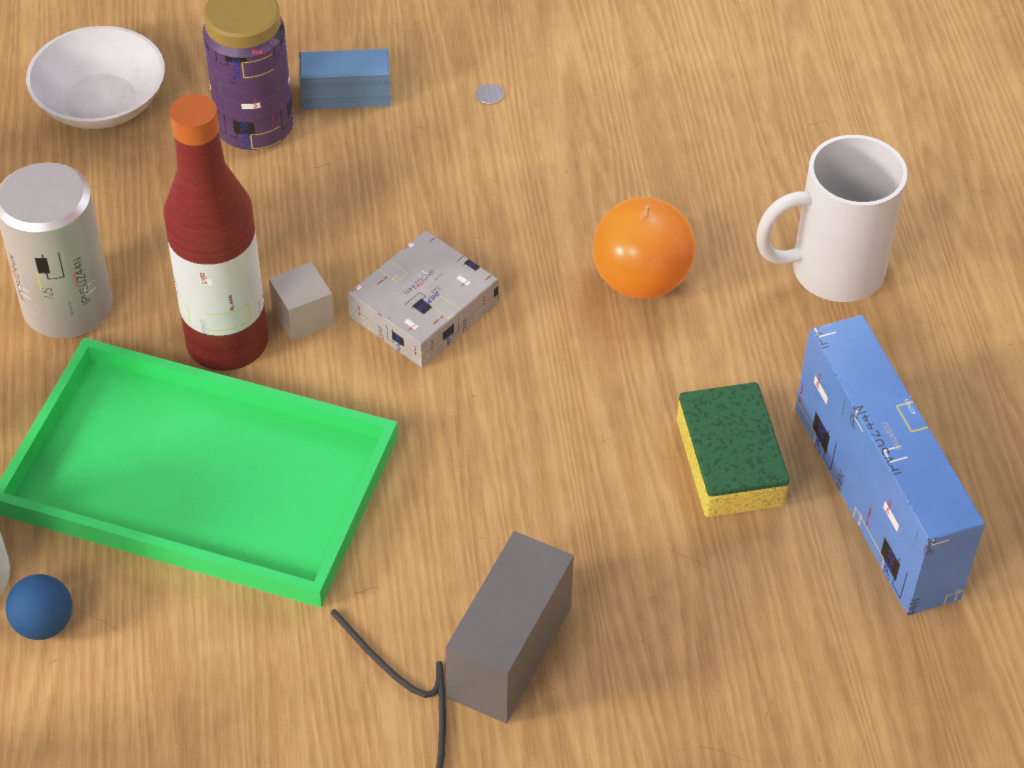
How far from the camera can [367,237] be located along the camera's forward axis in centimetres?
163.1

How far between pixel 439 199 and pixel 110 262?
0.833ft

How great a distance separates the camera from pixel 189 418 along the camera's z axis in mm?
1519

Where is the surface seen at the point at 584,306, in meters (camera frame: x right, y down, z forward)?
(0.054, -0.057, 1.591)

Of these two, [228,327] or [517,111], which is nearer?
[228,327]

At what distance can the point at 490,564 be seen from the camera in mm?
1449

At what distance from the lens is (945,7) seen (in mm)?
1798

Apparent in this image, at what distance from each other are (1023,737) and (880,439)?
210mm

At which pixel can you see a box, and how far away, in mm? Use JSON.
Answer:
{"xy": [887, 465], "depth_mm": 1392}

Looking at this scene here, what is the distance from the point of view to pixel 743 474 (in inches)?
57.43

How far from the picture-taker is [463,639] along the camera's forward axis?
1339 mm

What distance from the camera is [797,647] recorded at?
141.1 cm

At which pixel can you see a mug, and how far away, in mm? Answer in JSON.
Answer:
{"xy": [840, 228], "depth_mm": 1536}

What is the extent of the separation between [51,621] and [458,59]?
2.009 ft

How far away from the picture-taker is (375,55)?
5.584 ft

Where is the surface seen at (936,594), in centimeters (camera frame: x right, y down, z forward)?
(27.9, 13.8, 141.6)

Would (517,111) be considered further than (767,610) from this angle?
Yes

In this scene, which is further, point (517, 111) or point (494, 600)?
point (517, 111)

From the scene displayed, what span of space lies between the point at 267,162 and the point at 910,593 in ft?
2.00
